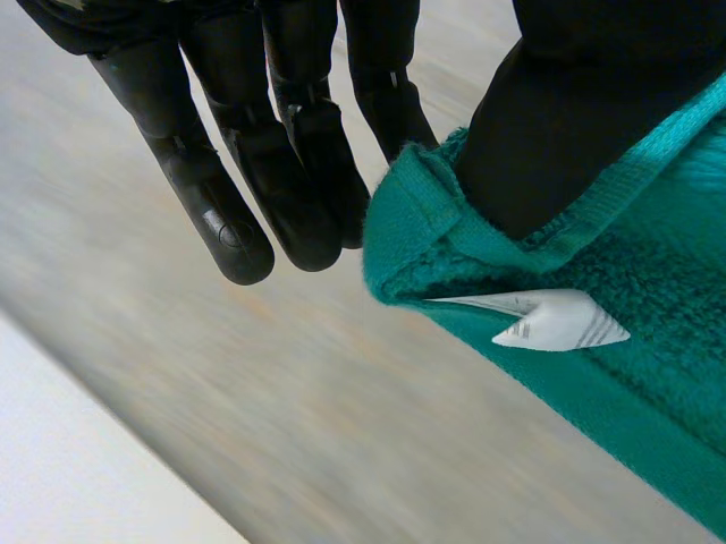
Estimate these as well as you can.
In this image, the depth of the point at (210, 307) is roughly 57cm.
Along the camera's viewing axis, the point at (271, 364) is 55cm out.
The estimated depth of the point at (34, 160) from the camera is 65cm.
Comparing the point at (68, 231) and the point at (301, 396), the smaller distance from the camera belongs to the point at (301, 396).
